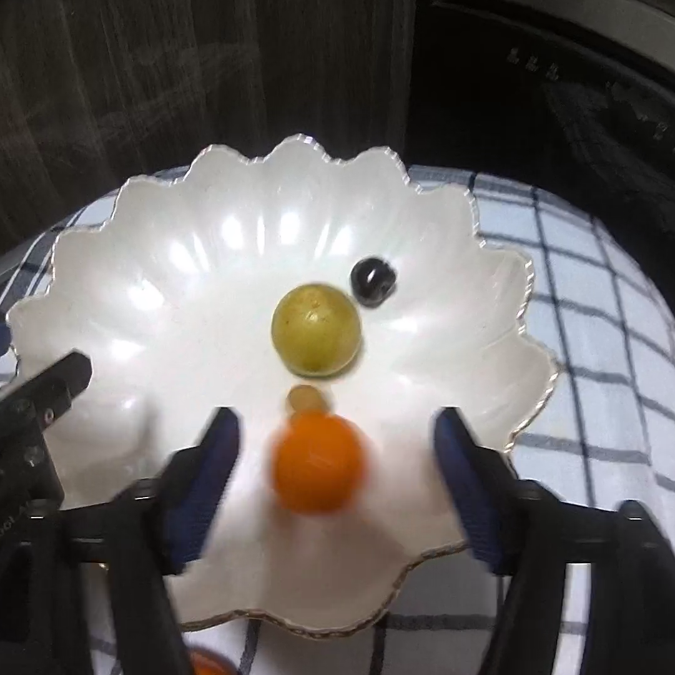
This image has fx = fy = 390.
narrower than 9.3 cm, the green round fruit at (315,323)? Yes.
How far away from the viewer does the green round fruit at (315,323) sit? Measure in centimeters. Roughly 18.6 cm from the viewpoint.
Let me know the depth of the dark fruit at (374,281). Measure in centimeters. It's roughly 22.9 cm from the lens.
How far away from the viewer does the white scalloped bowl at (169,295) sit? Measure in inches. The depth is 9.7 in.
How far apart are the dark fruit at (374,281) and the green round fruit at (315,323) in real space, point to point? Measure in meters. My estimate is 0.059 m.
